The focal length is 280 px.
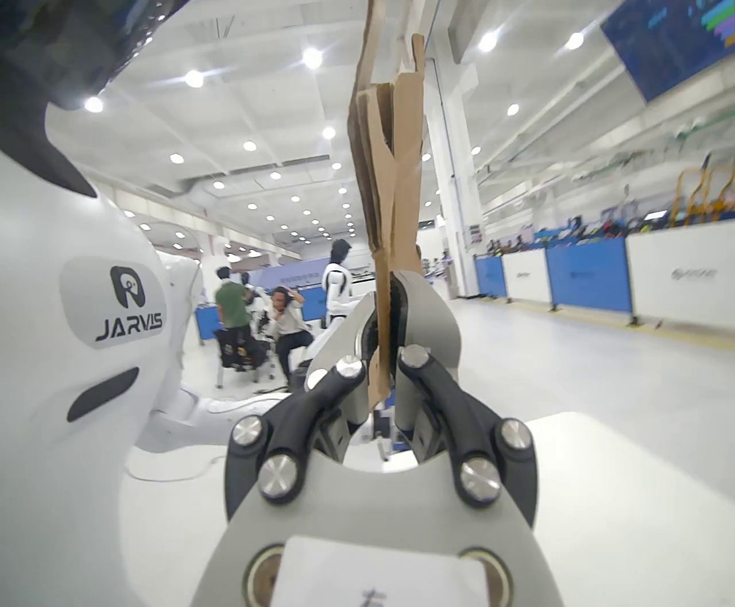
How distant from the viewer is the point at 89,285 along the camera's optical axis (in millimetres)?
151

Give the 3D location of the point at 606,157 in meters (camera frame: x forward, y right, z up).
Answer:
(4.299, 3.676, 2.171)

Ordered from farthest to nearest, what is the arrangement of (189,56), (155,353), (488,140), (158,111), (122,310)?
(488,140), (158,111), (189,56), (155,353), (122,310)

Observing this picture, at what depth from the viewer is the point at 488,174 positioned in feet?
21.735

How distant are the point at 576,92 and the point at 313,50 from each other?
4.338 meters

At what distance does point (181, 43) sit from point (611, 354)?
586.3cm

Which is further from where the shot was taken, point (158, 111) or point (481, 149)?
point (481, 149)

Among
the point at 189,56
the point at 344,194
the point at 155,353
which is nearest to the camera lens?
the point at 155,353

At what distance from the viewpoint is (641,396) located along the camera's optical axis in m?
1.978

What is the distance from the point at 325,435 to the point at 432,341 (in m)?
0.047

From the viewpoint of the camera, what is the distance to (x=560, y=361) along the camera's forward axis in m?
2.863

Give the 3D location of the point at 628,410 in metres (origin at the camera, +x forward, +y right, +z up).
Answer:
(1.851, 1.743, -0.813)

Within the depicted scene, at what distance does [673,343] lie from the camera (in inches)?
107.65

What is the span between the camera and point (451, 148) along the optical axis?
186.06 inches

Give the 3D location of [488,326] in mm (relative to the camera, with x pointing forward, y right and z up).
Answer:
(4668, 1897, -572)

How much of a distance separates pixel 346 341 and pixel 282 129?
5760 millimetres

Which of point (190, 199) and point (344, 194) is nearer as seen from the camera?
point (190, 199)

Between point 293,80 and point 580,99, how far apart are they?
15.350ft

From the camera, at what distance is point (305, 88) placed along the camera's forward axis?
4.071 metres

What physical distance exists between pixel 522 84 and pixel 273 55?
4.031m

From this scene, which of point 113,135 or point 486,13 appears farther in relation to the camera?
point 113,135

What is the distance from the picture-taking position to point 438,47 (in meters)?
4.074

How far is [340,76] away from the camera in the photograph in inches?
157.69
